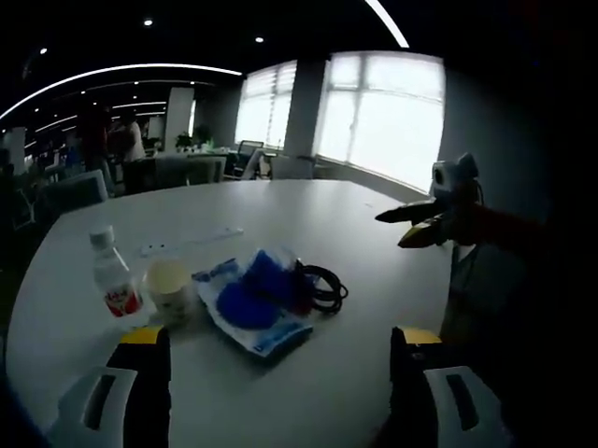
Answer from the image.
Which is closer: the surface at (393, 271), the surface at (394, 116)?
=> surface at (393, 271)
Checking: how far is the surface at (178, 324) from my camera right now, in millimetres? Digits only.
=> 261
What depth would a depth sensor at the camera report for the surface at (348, 387), in millimetres? Digits only.
=> 206
Which sits in front relative to the camera, the surface at (182, 176) or the surface at (383, 146)?
=> surface at (182, 176)
